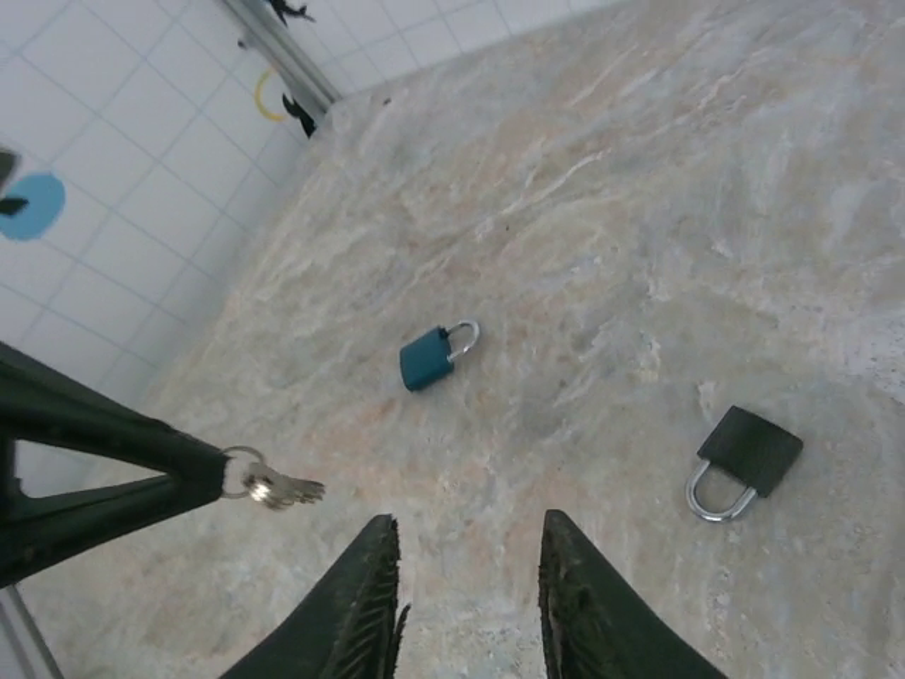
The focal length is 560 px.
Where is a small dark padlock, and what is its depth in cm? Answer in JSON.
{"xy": [750, 449], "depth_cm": 23.3}
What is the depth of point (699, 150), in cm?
35.5
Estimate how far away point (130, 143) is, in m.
0.67
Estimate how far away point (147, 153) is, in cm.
68.2
